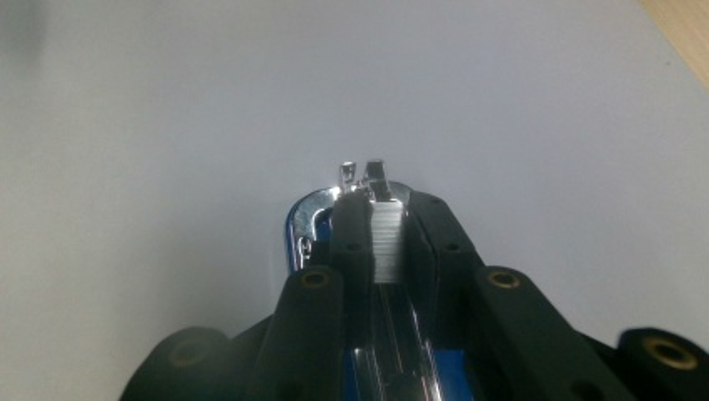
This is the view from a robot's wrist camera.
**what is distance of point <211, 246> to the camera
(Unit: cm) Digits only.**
14.6

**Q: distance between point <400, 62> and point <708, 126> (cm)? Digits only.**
16.3

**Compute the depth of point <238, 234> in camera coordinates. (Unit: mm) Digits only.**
149

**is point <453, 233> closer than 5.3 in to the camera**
yes

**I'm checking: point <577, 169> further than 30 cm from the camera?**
no

